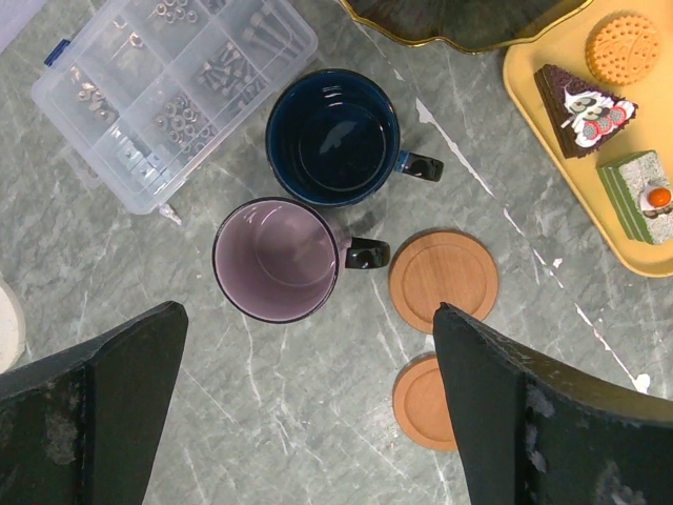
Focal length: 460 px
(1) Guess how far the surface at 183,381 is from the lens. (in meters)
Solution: 0.431 meters
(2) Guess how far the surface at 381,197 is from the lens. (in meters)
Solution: 0.384 meters
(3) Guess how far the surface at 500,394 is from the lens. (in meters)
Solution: 0.093 meters
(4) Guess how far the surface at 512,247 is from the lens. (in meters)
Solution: 0.379 meters
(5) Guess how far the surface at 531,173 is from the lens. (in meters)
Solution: 0.368 meters
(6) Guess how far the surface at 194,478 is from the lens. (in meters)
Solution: 0.447 meters
